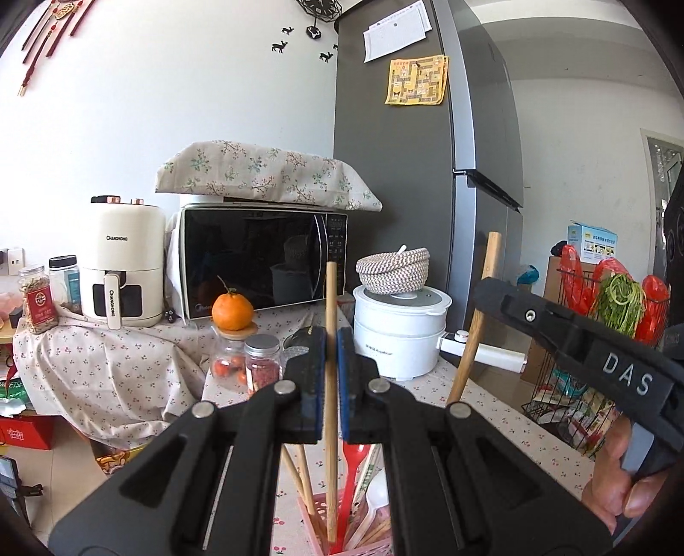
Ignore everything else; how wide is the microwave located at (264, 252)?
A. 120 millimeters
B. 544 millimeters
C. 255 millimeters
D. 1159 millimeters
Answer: C. 255 millimeters
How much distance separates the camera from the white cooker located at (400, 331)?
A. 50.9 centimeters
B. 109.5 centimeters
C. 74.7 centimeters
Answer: A. 50.9 centimeters
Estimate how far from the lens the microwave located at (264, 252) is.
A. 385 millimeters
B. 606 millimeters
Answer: B. 606 millimeters
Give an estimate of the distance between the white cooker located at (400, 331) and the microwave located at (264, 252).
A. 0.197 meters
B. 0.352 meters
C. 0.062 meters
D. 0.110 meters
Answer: B. 0.352 meters
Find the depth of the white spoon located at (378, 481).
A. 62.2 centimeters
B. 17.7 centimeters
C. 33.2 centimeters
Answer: B. 17.7 centimeters
